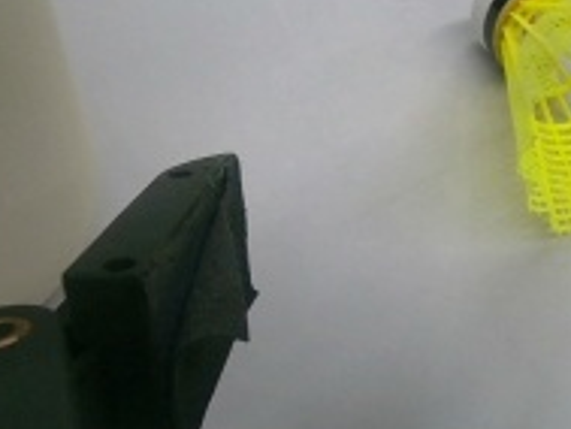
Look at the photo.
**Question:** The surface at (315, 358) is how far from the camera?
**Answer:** roughly 13.4 centimetres

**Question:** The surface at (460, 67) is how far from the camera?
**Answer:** roughly 19.2 centimetres

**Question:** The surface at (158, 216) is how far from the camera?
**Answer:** roughly 9.0 centimetres

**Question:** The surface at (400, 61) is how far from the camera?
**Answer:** roughly 19.3 centimetres

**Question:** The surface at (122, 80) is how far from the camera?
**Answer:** roughly 18.4 centimetres

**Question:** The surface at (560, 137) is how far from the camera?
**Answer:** roughly 16.9 centimetres

